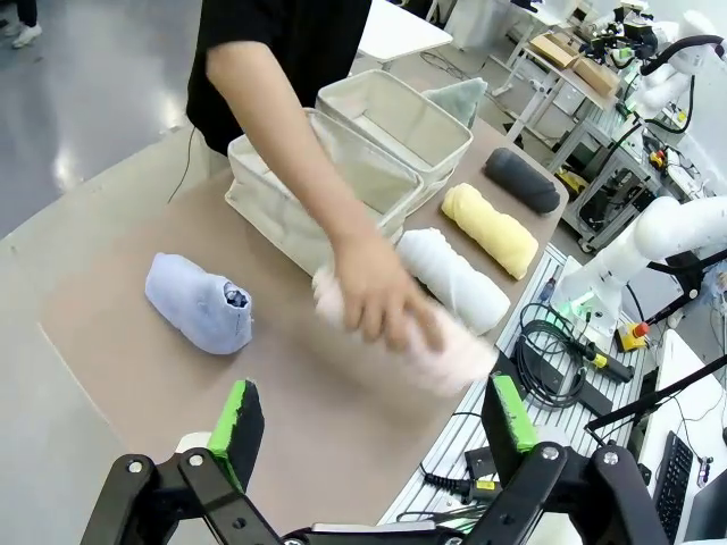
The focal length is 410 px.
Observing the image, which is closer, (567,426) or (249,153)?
(249,153)

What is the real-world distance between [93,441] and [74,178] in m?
1.234

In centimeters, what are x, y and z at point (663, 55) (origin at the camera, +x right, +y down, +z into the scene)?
(72.8, -53.8, 69.3)

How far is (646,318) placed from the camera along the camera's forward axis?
81.78 inches

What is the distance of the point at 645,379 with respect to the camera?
1006 millimetres

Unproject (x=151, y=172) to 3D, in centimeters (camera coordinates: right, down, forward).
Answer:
(-101.3, -51.0, 176.3)

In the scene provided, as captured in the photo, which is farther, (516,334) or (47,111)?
(47,111)

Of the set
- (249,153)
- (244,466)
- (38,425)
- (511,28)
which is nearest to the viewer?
(244,466)

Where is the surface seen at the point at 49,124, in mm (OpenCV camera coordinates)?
(-1749, -860, 1712)

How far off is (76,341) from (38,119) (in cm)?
212.5

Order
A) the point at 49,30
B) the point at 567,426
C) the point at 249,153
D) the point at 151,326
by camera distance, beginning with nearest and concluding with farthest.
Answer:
the point at 151,326, the point at 249,153, the point at 567,426, the point at 49,30

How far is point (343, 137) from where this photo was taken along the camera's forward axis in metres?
0.728

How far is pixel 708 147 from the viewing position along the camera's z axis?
6.081ft

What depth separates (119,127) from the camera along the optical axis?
183.5 cm

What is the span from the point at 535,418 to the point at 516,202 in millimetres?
520

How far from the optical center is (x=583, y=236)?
2490mm

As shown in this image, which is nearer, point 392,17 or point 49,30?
point 392,17

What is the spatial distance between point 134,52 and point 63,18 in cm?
113.3

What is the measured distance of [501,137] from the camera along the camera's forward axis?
3.669ft

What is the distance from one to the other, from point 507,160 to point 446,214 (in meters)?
0.253

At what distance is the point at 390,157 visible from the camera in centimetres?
70.6

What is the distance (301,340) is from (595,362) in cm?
77.5

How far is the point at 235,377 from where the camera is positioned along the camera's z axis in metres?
0.555
